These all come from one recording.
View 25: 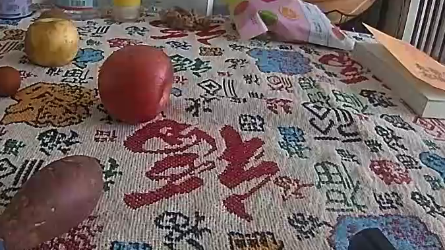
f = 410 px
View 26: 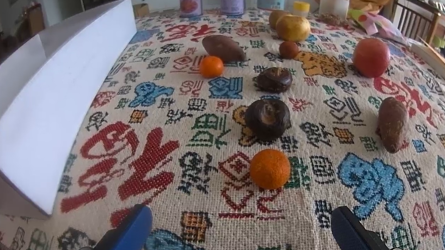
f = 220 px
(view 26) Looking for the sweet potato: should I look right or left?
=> right
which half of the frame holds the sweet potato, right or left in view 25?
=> left
